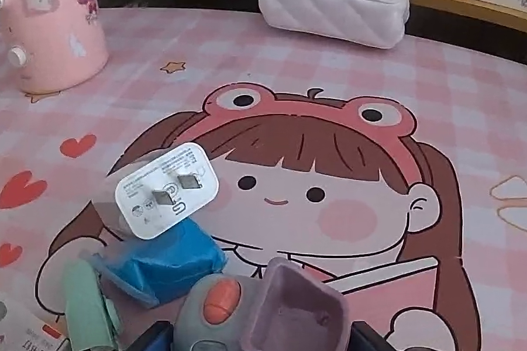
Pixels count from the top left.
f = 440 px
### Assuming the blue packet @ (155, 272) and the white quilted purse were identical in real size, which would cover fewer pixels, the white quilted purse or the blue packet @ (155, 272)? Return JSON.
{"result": "the white quilted purse"}

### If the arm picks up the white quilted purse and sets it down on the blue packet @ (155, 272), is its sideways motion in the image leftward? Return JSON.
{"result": "yes"}

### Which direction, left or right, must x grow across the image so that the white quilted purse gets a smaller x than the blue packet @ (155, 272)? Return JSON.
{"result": "left"}

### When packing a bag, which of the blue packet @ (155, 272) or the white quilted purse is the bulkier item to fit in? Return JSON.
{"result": "the white quilted purse"}

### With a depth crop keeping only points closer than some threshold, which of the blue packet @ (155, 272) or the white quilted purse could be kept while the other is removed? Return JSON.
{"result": "the blue packet"}

